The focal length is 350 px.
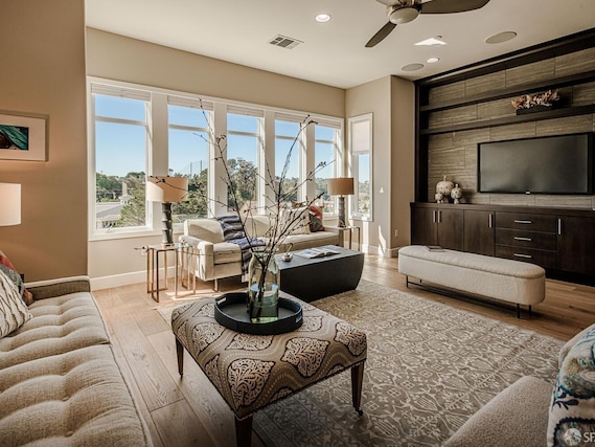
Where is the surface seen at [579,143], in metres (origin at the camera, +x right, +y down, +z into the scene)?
(3.67, -1.03, 4.47)

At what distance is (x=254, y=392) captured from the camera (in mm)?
1416

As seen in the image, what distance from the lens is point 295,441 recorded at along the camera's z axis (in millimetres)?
1673

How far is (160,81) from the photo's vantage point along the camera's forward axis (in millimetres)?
4644

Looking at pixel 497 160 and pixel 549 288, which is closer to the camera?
pixel 549 288

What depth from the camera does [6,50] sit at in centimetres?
269

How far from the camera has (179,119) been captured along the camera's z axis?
16.1 ft

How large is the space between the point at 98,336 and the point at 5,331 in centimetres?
44

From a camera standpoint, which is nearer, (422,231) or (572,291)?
(572,291)

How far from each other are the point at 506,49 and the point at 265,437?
557cm

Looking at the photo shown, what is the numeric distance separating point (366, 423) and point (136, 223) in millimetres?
3940

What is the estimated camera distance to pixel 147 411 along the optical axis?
1.90m

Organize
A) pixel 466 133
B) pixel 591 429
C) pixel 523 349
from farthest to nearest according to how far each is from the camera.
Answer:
1. pixel 466 133
2. pixel 523 349
3. pixel 591 429

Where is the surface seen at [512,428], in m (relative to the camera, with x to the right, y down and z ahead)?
(0.65, 0.62, 1.05)

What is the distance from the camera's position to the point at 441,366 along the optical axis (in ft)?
7.63

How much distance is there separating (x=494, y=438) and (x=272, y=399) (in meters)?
0.83

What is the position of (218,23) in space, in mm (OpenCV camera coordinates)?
(-919, -2312, 4015)

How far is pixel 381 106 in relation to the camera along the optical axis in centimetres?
610

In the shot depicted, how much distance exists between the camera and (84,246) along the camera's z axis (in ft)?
10.1

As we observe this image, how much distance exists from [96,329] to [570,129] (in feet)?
19.0

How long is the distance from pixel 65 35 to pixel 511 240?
5652 mm

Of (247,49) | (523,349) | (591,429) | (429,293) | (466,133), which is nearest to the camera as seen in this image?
(591,429)

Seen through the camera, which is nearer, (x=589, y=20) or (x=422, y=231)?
(x=589, y=20)
